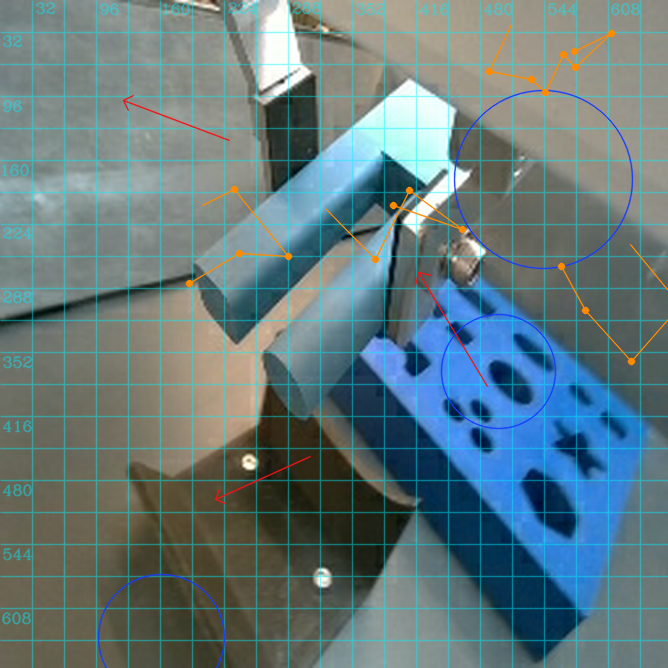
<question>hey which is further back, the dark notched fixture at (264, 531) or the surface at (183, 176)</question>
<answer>The surface at (183, 176)</answer>
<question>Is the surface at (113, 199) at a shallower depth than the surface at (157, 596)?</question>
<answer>Nope</answer>
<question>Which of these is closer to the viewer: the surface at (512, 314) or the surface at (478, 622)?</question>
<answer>The surface at (478, 622)</answer>
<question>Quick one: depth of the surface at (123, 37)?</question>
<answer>37.6 cm</answer>
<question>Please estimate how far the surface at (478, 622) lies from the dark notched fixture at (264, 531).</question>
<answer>15.1 cm</answer>
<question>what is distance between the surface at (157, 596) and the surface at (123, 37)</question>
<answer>36.4 cm</answer>
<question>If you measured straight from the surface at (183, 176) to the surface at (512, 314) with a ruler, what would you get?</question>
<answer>36.4 cm</answer>
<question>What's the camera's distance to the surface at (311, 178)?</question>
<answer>15.1 cm</answer>
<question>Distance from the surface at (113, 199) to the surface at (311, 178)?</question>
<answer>27.9 cm</answer>
